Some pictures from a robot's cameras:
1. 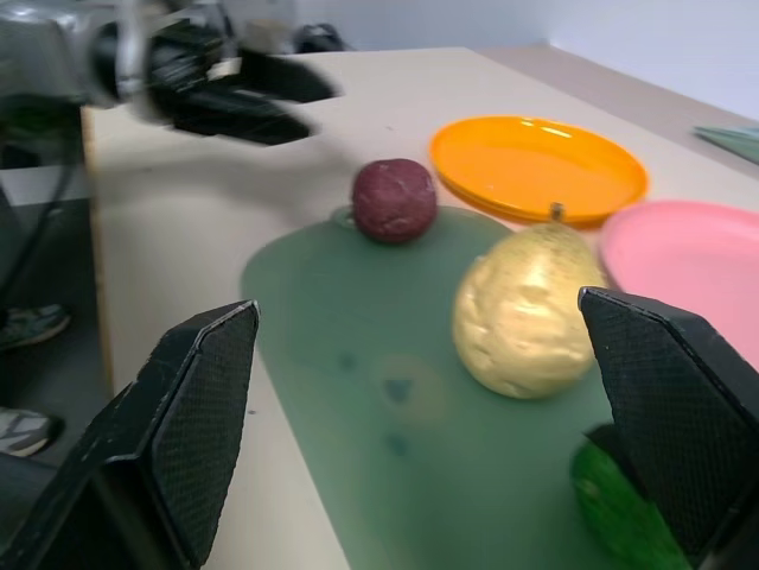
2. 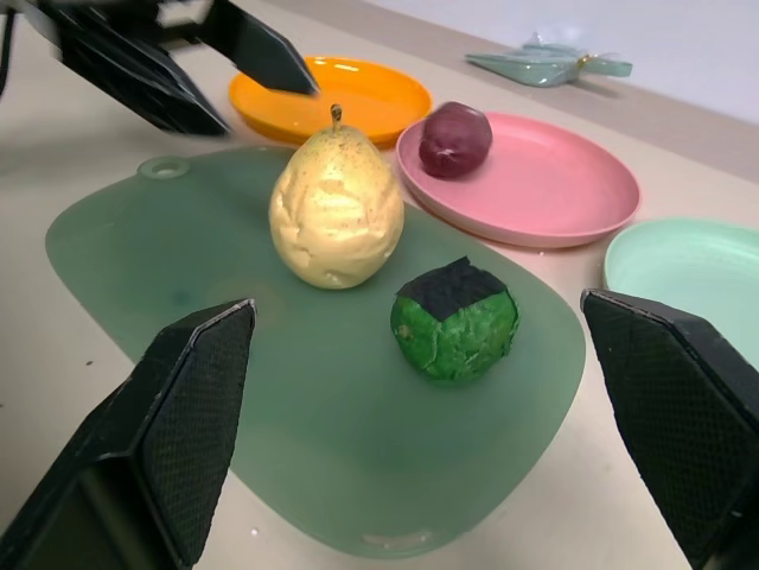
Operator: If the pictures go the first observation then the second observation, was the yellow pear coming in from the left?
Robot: no
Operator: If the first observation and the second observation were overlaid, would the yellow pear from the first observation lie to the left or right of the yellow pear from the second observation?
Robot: right
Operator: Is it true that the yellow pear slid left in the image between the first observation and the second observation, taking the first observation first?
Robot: yes
